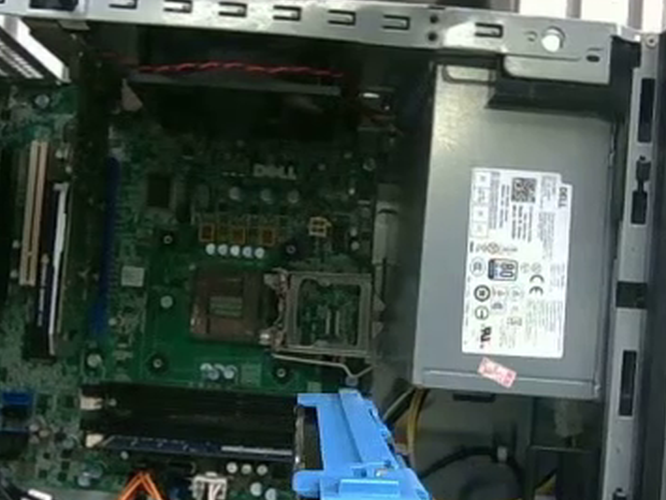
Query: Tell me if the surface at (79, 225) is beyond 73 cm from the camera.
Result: no
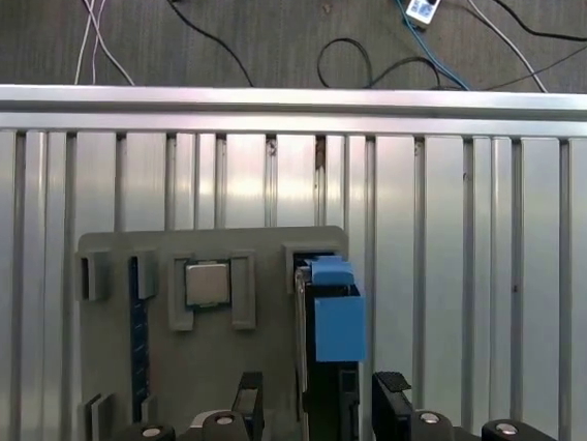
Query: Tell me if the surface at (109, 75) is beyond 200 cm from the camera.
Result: no
